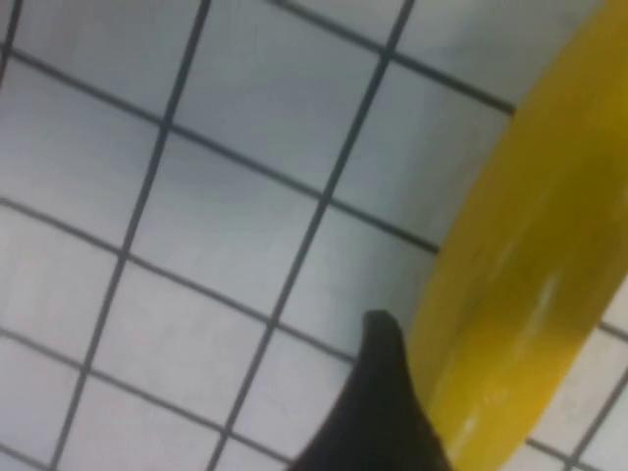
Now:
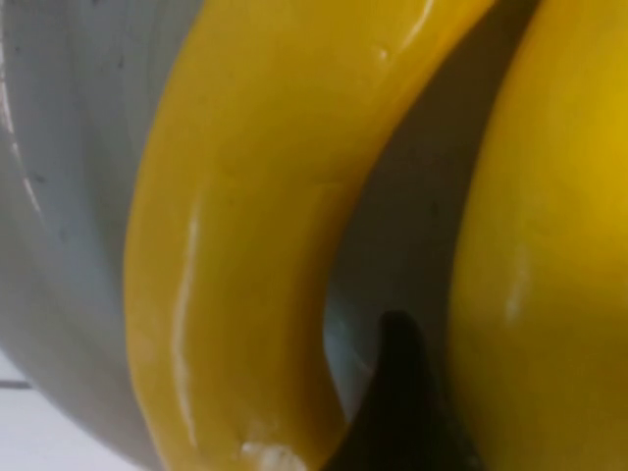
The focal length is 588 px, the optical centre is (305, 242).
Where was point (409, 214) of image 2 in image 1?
out of view
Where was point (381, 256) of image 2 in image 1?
out of view
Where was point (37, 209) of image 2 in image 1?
out of view
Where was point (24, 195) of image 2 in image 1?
out of view
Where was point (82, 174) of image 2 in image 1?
out of view
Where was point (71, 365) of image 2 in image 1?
out of view
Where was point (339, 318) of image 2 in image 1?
out of view
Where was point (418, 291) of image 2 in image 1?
out of view
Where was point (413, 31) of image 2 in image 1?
out of view
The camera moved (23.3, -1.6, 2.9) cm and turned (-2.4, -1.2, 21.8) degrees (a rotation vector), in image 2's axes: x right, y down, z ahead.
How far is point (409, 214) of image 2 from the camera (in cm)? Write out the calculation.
Match in image 1: out of view, so can't triangulate
Estimated depth ≈ 11.9 cm
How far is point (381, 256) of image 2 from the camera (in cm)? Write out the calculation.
Match in image 1: out of view, so can't triangulate
Estimated depth ≈ 12.2 cm
